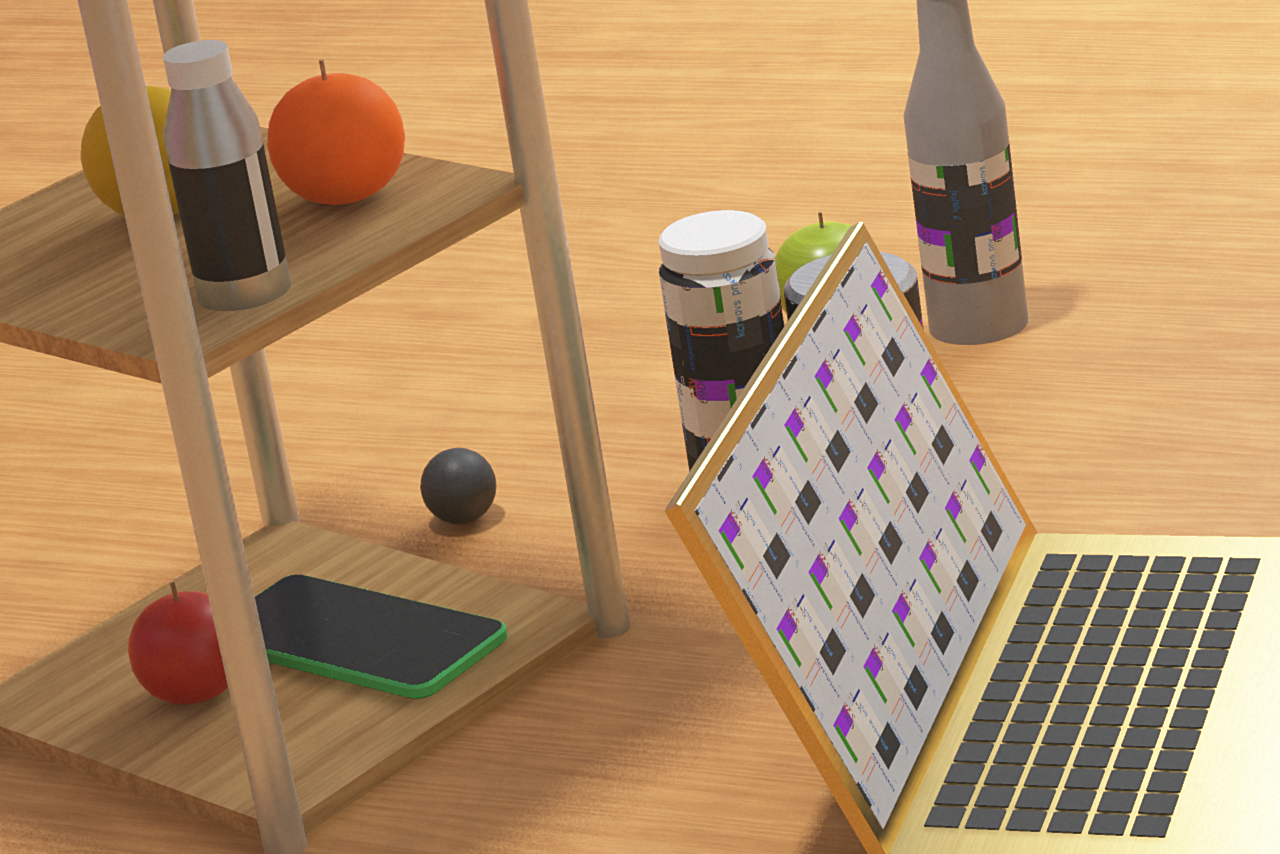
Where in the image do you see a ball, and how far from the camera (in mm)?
(458, 485), 2004 mm

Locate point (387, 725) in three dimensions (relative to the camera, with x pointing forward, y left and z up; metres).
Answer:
(1.809, 0.126, -0.149)

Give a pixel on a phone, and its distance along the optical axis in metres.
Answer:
[371,636], 1.880 metres

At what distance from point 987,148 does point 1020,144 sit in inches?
13.33

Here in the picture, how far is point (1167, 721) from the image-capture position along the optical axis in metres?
1.702

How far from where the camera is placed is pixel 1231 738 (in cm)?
167.9

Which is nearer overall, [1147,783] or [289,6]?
[1147,783]

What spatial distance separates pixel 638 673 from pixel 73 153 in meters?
1.008

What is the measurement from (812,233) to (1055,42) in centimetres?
49.9

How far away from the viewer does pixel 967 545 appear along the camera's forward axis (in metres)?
1.816

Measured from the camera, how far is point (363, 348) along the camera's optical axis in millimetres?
2279

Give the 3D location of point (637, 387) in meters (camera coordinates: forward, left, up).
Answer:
(2.165, 0.002, 0.024)

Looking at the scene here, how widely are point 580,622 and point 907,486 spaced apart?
0.203 meters

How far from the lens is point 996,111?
2.101 metres

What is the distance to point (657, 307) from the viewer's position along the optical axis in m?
2.271

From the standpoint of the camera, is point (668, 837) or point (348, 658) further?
point (348, 658)

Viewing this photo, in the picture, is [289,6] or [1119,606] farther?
[289,6]

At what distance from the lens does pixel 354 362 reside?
2.261 meters

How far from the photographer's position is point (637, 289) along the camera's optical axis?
2302 mm
